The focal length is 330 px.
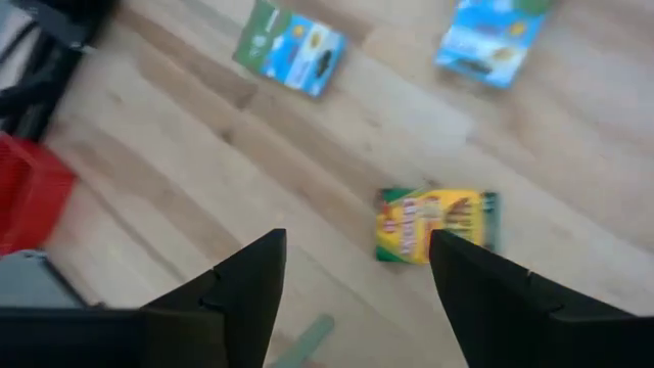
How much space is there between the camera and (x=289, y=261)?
390 millimetres

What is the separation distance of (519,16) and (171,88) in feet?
1.348

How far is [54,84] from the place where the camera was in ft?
1.607

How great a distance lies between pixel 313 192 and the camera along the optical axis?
382 mm

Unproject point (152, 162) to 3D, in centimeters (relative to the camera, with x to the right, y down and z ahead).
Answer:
(-23.9, -3.2, 45.4)

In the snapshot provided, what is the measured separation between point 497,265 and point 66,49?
2.024ft

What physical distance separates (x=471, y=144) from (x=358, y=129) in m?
0.117

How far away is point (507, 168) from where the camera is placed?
0.321 meters

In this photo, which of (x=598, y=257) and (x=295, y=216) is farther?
(x=295, y=216)

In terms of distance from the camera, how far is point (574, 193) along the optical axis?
0.997 ft

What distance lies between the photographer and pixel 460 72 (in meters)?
0.306

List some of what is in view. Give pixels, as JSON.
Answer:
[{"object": "crayon box", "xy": [433, 226]}]

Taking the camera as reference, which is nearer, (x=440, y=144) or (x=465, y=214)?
(x=465, y=214)

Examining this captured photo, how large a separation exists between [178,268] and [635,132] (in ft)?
1.688

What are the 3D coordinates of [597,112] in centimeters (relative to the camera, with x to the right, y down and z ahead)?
(24.5, -6.6, 29.9)

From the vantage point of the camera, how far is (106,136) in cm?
48.1

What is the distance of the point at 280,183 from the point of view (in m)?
0.395

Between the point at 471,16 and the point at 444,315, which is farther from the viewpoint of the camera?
the point at 444,315
